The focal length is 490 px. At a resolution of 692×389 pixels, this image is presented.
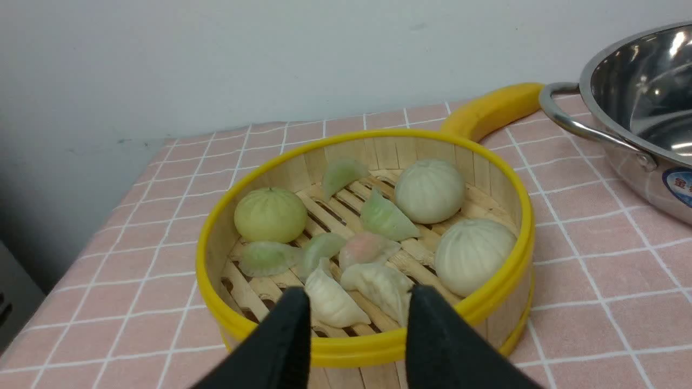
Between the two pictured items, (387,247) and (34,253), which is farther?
(34,253)

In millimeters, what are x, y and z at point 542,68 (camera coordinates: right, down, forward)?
(213, -145, 541)

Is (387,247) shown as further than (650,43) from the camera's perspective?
No

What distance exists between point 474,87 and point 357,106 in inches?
5.38

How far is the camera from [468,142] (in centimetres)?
35.9

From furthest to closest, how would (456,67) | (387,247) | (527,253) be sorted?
(456,67) > (387,247) > (527,253)

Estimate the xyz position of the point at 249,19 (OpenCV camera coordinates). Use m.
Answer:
(-0.107, -0.195, 0.528)

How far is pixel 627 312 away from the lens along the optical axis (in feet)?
0.970

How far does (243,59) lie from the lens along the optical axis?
55.6 centimetres

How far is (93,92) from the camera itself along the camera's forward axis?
1.949ft

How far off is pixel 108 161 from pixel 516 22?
20.98 inches

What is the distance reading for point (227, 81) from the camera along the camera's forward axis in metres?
0.574

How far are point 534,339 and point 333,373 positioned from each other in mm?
129

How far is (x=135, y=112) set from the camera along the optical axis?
0.607 meters

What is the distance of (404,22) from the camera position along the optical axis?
520 millimetres

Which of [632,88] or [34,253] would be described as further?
[34,253]

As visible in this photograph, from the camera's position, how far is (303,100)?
1.908 feet

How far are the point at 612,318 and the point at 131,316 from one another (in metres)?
0.327

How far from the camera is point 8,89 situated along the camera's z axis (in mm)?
599

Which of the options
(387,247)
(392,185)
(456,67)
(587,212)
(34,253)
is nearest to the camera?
(387,247)

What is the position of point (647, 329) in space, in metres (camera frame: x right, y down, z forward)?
(0.173, 0.075, 0.284)

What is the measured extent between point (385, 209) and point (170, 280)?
18.5cm

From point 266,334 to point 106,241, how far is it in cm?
42.1
